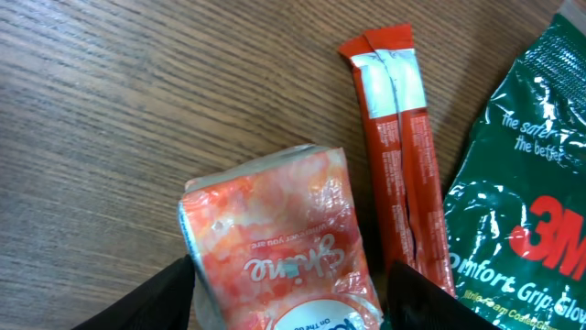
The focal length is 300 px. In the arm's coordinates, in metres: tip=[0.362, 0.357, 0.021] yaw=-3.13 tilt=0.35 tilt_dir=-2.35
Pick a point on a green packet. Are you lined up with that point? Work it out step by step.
Green packet: pixel (515, 201)
Where the gripper would land: (288, 270)
Offset right in the picture: about 0.109 m
Offset up in the picture: about 0.011 m
Picture right, in the arm's axes = (cos(yaw), sin(yaw)) = (cos(-3.13), sin(-3.13)) = (-1.000, -0.012)
Picture up, in the arm's axes = (-sin(yaw), cos(yaw)) = (0.012, -1.000)
Move = offset right * picture right + offset up * picture up = 0.109 * (-1.000, -0.012) + 0.011 * (0.012, -1.000) = (-0.109, -0.012) m
New position = tip + move = (0.362, 0.357) + (-0.109, -0.012) = (0.253, 0.345) m
Distance to move = sqrt((-0.109)^2 + (-0.012)^2) = 0.110 m
Lined up (within 0.02 m)? 0.110 >= 0.02, so no
